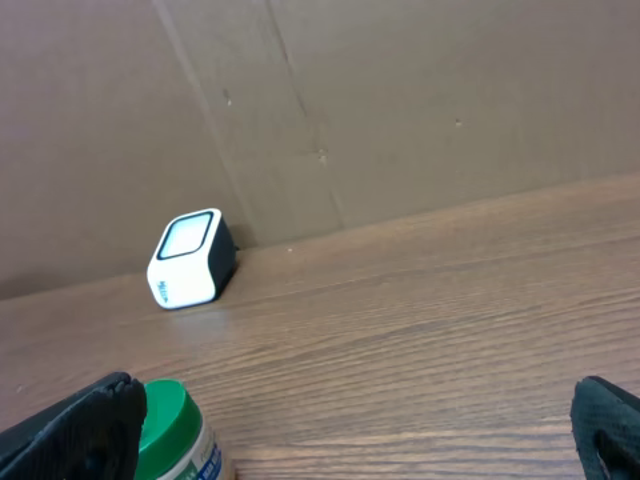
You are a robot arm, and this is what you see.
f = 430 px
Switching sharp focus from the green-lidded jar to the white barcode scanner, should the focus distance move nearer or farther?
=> Farther
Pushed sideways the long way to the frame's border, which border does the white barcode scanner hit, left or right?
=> Right
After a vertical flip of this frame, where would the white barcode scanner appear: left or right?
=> Left
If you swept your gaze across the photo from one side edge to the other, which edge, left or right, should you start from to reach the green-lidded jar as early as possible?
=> Left
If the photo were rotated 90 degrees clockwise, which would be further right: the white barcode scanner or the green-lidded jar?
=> The white barcode scanner
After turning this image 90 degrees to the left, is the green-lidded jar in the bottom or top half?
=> Bottom
